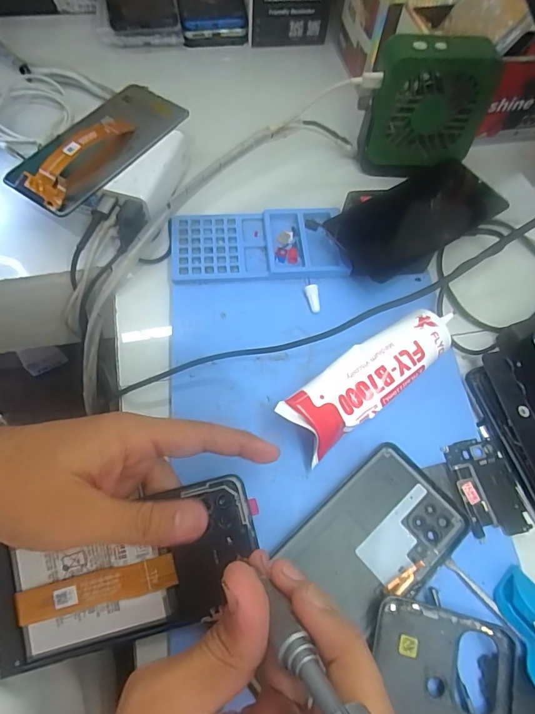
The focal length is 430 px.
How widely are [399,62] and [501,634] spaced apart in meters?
0.41

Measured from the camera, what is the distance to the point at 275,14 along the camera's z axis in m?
0.50

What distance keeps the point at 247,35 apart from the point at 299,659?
2.008 ft

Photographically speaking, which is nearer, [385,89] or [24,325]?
[385,89]

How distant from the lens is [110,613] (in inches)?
9.39

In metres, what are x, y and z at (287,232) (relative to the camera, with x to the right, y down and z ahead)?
(0.018, -0.110, 0.380)

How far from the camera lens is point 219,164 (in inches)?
14.24

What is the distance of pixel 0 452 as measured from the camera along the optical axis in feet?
0.70

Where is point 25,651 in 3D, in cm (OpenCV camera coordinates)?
(-13.2, 16.0, 23.4)

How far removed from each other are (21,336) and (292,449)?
306mm

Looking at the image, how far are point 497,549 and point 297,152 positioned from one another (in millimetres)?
389

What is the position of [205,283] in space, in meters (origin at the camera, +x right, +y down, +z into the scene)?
(-0.051, -0.060, 0.352)

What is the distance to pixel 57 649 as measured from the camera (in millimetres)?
235

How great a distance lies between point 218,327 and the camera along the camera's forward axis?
338mm

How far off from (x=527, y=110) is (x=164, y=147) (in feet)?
1.24

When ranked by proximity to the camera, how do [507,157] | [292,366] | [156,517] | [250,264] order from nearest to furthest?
[156,517] → [292,366] → [250,264] → [507,157]

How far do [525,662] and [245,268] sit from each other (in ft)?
1.06

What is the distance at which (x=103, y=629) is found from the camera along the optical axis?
0.778 ft

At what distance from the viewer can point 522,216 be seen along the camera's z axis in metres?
0.41

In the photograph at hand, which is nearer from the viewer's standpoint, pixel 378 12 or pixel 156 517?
pixel 156 517

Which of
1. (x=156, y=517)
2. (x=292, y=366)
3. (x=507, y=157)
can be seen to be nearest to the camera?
(x=156, y=517)

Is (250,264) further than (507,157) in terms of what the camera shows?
No

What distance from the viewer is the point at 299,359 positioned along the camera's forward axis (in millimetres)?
333
